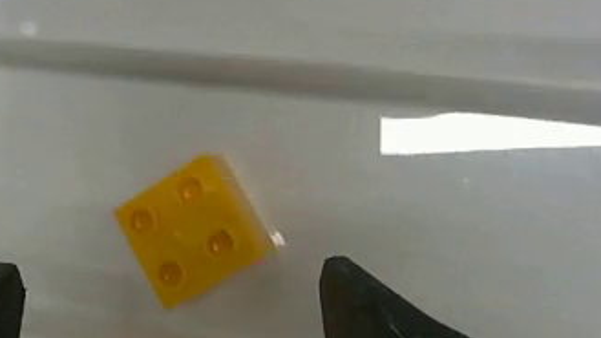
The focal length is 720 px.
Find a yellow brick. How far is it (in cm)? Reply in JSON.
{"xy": [189, 229], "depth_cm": 19.2}
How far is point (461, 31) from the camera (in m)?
0.194
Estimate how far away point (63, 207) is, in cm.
22.5
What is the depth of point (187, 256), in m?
0.192
